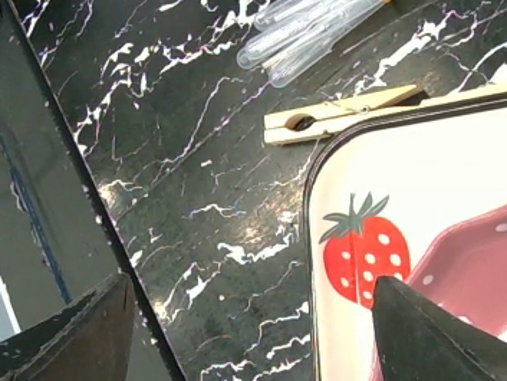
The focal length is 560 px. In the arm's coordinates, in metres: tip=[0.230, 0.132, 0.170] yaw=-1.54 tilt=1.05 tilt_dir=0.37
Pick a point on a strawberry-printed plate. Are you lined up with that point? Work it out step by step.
Strawberry-printed plate: pixel (407, 176)
Going straight down, the gripper lands at: (416, 275)
Offset right in the image ≈ -0.001 m
Offset up in the image ≈ 0.051 m
Image right, in the arm's axes = (cos(yaw), sin(yaw)) = (cos(-1.54), sin(-1.54)) = (0.031, -1.000)
Image up, in the arm's axes = (-sin(yaw), cos(yaw)) = (1.000, 0.031)
Move = offset right * image right + offset up * image up = -0.001 * (0.031, -1.000) + 0.051 * (1.000, 0.031) = (0.051, 0.003) m
New position = tip + move = (0.230, 0.132) + (0.051, 0.003) = (0.281, 0.135) m
Distance to move = sqrt(0.051^2 + 0.003^2) = 0.051 m
Lined up (within 0.02 m)? 0.051 >= 0.02, so no
